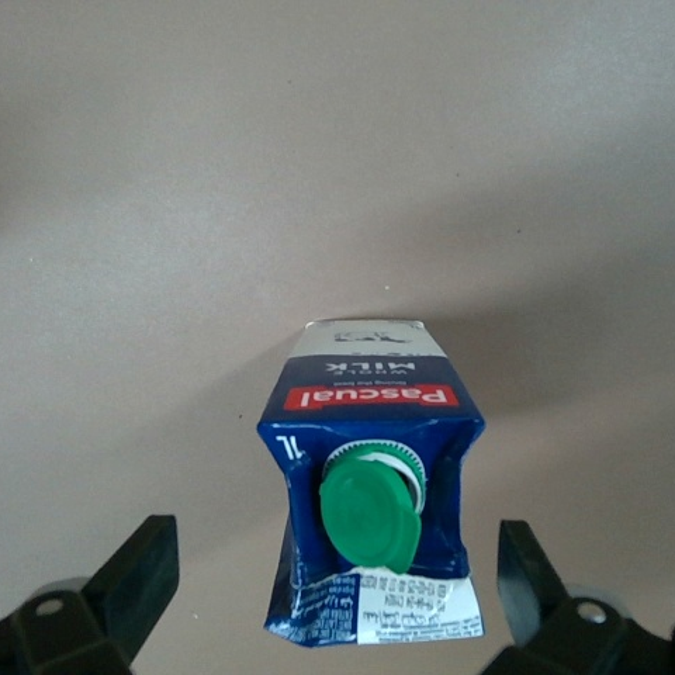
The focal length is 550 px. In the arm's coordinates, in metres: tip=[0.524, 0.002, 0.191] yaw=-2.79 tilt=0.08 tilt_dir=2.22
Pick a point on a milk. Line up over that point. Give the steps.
Milk: pixel (369, 480)
Going straight down, the gripper lands at: (338, 549)
Error right in the image ~ 0.009 m
Error up in the image ~ 0.025 m
Image right, in the arm's axes = (cos(yaw), sin(yaw)) = (cos(-2.79), sin(-2.79)) = (-0.939, -0.344)
Image up, in the arm's axes = (-sin(yaw), cos(yaw)) = (0.344, -0.939)
Move = error right * image right + error up * image up = 0.009 * (-0.939, -0.344) + 0.025 * (0.344, -0.939) = (0.000, -0.027) m
Target = tip + move = (0.524, 0.002) + (0.000, -0.027) = (0.524, -0.025) m
Length of the move = sqrt(0.000**2 + (-0.027)**2) = 0.027 m
Lined up to begin with (within 0.02 m)? 0.027 >= 0.02, so no
